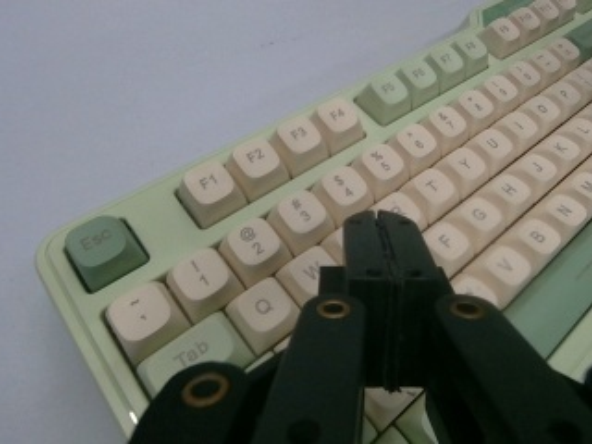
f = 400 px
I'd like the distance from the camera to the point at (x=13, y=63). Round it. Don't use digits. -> twenty-four centimetres
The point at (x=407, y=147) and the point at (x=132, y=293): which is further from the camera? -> the point at (x=407, y=147)
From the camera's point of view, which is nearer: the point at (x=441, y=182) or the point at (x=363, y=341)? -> the point at (x=363, y=341)
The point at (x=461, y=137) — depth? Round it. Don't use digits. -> sixteen centimetres
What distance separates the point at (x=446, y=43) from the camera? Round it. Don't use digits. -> twenty centimetres
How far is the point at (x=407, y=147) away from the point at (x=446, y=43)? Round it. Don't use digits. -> nine centimetres
